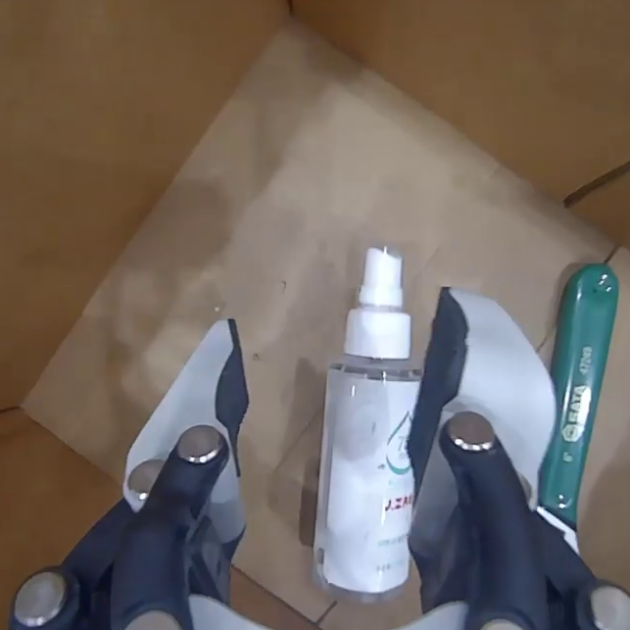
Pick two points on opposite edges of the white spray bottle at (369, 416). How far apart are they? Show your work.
Physical span ≈ 13.4 cm
Endpoints: (359, 598), (379, 248)
Apparent span = √((379 - 359)² + (598 - 248)²) = 351 px
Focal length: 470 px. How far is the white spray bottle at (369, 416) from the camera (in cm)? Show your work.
Distance from the camera = focal length · physical span / apparent span = 470 · 13.4 / 351 = 17.9 cm
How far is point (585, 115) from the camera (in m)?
0.142
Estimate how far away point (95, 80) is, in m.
0.133
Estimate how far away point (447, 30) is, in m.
0.145
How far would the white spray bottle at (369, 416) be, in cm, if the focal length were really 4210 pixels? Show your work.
Distance from the camera = focal length · physical span / apparent span = 4210 · 13.4 / 351 = 160.7 cm
